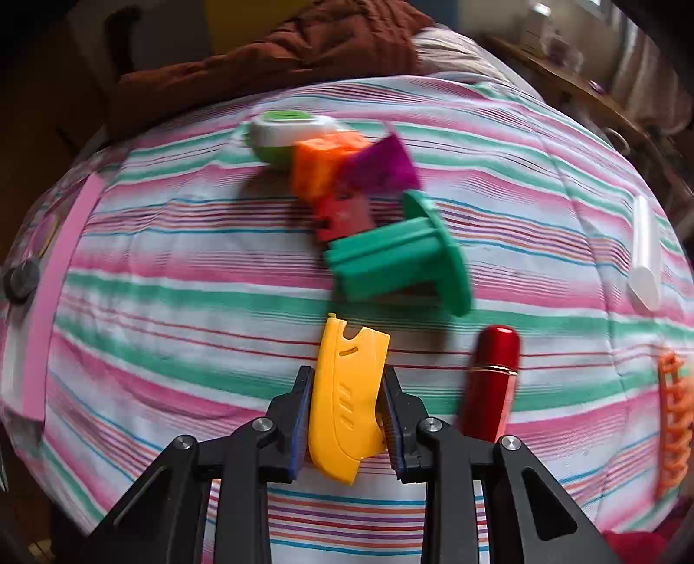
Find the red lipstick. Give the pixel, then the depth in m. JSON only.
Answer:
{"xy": [492, 382], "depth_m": 0.100}

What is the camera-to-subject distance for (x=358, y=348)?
0.11 metres

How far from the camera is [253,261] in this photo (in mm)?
158

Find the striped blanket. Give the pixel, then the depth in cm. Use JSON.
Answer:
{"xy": [173, 304], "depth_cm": 14.8}

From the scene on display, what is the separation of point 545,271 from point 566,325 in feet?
0.13

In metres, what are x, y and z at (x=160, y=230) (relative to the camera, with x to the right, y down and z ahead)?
(-0.149, -0.059, 0.172)

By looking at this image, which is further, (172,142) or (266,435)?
(172,142)

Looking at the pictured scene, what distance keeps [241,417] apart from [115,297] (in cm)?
14.5

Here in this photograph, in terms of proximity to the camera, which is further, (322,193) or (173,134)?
(173,134)

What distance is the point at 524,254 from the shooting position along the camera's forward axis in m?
0.15

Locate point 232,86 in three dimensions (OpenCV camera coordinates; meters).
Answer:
(-0.144, -0.278, 0.234)

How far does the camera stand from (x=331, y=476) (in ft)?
0.28

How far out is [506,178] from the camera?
175mm

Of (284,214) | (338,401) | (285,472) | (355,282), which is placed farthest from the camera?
(284,214)

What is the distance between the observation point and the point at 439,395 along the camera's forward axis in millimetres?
121

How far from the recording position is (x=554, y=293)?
0.447ft

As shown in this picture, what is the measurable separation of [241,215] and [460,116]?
0.786 feet

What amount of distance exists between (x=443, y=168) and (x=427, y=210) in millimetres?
91

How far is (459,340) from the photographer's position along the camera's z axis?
131mm
